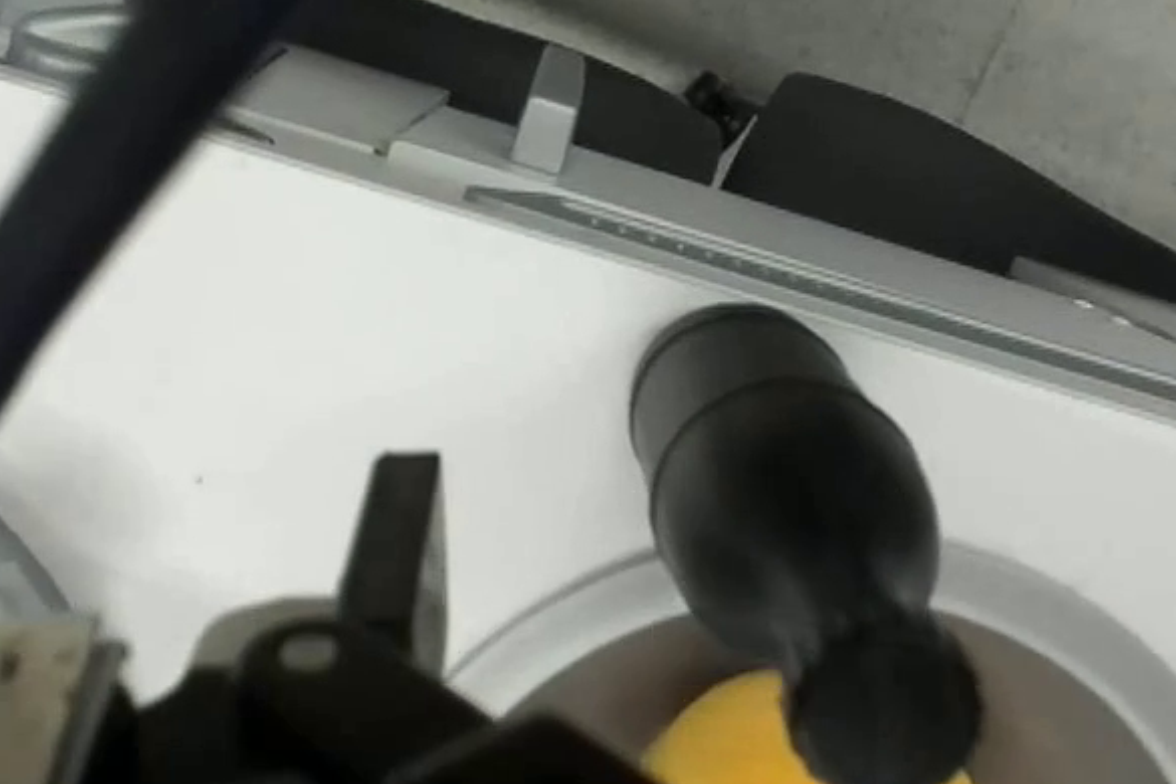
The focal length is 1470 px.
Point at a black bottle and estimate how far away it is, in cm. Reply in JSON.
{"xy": [780, 465], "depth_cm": 16.5}
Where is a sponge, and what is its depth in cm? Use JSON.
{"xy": [718, 756], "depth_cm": 25.3}
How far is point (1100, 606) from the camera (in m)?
0.24
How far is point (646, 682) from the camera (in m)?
0.25
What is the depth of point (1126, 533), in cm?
23.8
